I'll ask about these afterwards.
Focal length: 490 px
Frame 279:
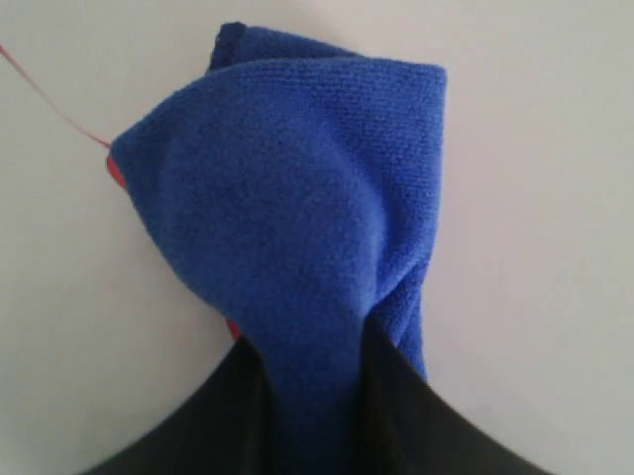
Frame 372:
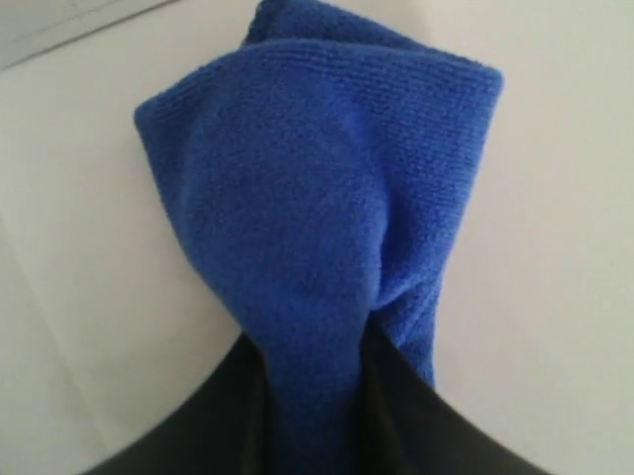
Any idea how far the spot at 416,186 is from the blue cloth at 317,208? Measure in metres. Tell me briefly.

~0.026 metres

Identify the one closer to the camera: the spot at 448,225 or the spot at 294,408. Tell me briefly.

It's the spot at 294,408.

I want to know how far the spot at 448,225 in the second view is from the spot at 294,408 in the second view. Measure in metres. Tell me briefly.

I get 0.055 metres.

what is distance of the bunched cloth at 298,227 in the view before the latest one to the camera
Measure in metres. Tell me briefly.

I'd estimate 0.093 metres.

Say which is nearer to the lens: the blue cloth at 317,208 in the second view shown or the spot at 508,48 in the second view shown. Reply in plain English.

Should be the blue cloth at 317,208 in the second view shown.

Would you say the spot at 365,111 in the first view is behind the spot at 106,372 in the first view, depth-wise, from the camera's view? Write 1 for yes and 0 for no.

0

